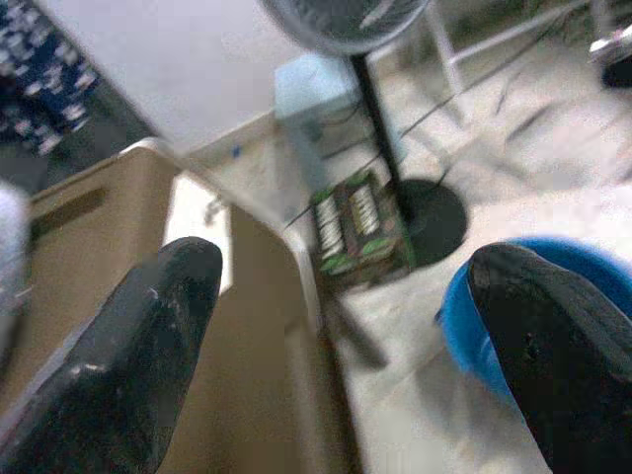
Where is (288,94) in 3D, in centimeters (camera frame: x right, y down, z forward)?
(-8.2, -39.5, 108.9)

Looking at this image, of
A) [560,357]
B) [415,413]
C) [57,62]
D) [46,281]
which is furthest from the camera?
[57,62]

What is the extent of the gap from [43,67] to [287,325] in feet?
2.934

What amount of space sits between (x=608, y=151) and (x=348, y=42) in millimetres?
769

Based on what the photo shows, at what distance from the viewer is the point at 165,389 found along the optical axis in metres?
0.071

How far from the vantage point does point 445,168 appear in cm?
109.8

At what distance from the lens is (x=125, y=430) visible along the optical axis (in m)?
0.061

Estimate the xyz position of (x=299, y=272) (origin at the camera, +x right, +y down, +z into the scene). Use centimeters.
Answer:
(-2.0, 3.4, 40.9)

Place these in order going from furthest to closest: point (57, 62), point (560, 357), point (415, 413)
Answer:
point (57, 62), point (415, 413), point (560, 357)

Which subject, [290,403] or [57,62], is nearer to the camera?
[290,403]

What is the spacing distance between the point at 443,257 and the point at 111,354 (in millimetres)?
938

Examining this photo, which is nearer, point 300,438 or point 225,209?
point 300,438

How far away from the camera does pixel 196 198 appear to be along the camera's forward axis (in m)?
0.324

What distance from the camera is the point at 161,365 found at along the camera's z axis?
69 millimetres

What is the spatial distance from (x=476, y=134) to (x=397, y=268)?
0.500 meters

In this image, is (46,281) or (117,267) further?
(46,281)

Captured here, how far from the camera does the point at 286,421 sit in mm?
284

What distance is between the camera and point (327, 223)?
94.2cm

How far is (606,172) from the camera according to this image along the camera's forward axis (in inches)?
36.28

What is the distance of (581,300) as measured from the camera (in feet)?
0.222

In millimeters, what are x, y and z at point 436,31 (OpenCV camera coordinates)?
(316, -557, 1063)

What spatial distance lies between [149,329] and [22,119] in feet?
3.145

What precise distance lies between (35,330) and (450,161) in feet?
3.441
